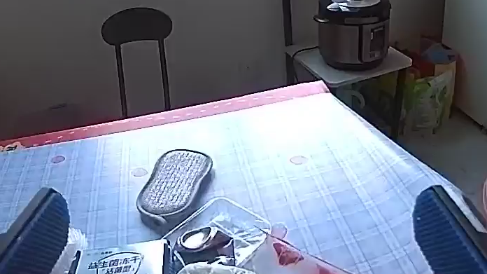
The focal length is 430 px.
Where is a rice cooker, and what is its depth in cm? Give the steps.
Location: (352, 33)
Opposite edges: (316, 24), (389, 26)
Span in pixels = √((389 − 316)² + (26 − 24)²) = 73 px
True span ≈ 26.9 cm
Depth = focal length × true span / span in pixels = 430 × 26.9 / 73 = 158.5 cm
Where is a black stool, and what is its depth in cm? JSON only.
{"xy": [136, 26], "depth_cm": 139.6}
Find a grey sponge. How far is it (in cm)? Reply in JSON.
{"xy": [175, 187], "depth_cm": 64.4}
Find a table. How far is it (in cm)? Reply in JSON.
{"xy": [311, 155], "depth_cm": 71.0}
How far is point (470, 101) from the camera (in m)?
1.84
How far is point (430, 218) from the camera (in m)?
0.10
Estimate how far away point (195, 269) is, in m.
0.41
